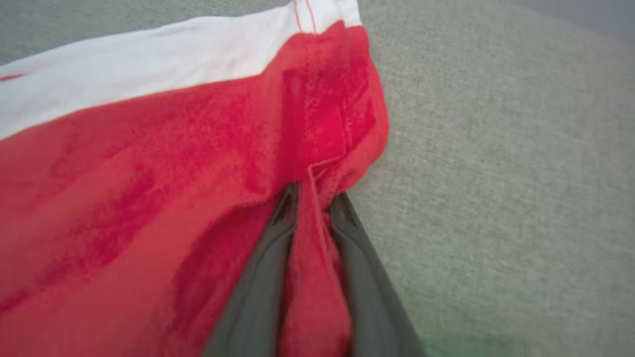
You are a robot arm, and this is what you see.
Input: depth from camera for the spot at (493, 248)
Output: It's about 109 millimetres away.
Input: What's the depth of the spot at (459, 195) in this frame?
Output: Its depth is about 116 millimetres.
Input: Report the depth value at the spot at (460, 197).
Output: I'd say 115 millimetres.
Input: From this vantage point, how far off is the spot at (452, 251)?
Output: Around 108 millimetres.
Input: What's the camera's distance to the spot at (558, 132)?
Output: The camera is 131 millimetres from the spot at (558, 132).
